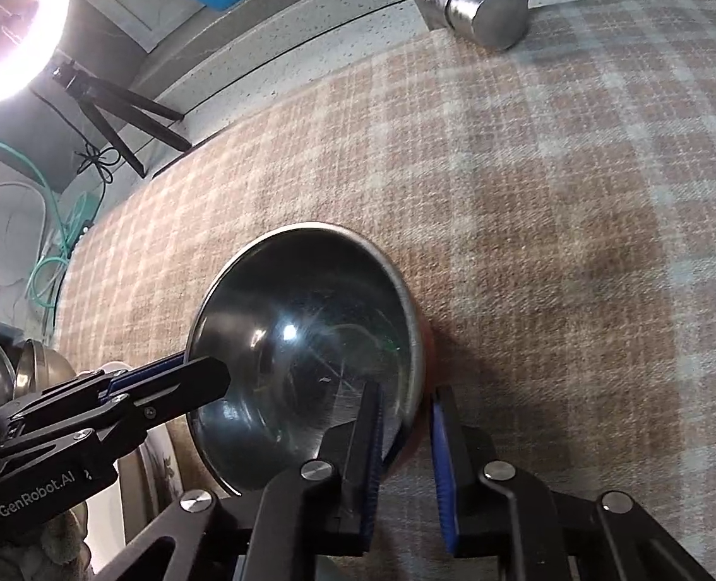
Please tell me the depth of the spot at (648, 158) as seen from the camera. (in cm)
The depth is 14.0 cm.
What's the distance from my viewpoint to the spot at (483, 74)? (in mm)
201 mm.
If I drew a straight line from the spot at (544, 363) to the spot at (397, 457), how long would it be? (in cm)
Just about 7.5 cm.
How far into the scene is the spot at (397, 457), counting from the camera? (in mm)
Somewhere near 109 mm.
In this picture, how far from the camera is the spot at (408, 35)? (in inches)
Roughly 11.8 in from the viewpoint.
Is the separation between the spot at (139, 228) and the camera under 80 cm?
yes
